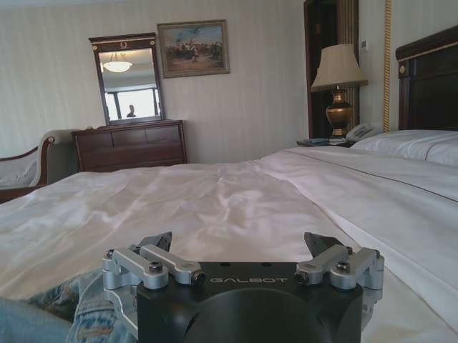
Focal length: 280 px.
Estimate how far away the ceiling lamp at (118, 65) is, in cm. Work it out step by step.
True size ≈ 21.5 cm
Edge pixels: (110, 60), (126, 71)
Size in pixels = √((126 - 110)² + (71 - 60)²) = 19 px
Depth = focal length · true size / size in pixels = 280 · 21.5 / 19 = 316.8 cm
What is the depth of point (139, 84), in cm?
329.4
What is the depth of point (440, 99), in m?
1.52
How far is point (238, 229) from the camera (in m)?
0.61
